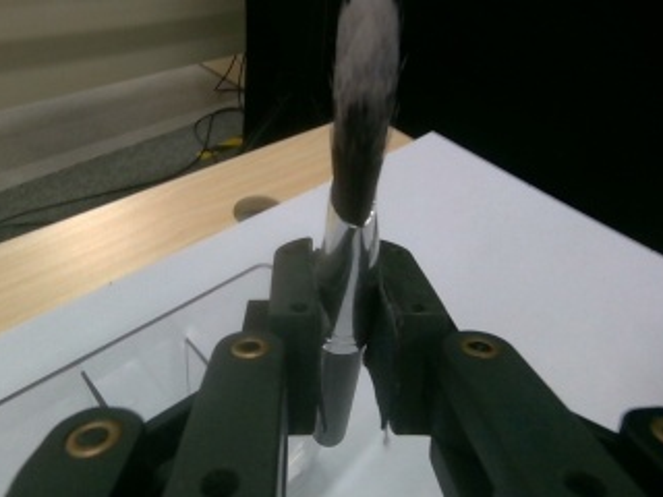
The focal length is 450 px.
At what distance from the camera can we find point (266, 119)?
142.0cm

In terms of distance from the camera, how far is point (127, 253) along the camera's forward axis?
342mm

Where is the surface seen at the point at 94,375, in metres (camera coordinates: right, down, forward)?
(-0.082, 0.044, 0.149)

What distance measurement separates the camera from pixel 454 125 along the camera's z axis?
1.076m

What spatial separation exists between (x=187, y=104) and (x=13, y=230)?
2.963ft

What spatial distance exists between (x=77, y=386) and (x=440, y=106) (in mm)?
1076

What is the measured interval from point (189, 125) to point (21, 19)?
0.739m

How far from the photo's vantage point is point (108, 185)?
141.5 centimetres

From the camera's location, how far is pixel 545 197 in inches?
18.63

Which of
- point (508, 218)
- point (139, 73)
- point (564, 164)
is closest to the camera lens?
point (508, 218)

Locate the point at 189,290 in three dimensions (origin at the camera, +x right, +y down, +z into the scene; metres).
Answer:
(-0.097, 0.029, 0.300)

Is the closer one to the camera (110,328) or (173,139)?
(110,328)

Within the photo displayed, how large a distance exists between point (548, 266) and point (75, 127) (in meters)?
1.688

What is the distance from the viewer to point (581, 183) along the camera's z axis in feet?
2.907

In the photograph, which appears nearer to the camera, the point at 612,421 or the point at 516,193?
the point at 612,421

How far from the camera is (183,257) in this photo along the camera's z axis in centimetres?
32.1

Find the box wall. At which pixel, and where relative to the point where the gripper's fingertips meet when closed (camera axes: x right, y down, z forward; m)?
(143, 363), offset (-0.072, 0.036, 0.052)

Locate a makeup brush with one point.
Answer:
(351, 197)

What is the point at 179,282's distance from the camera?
0.303 meters
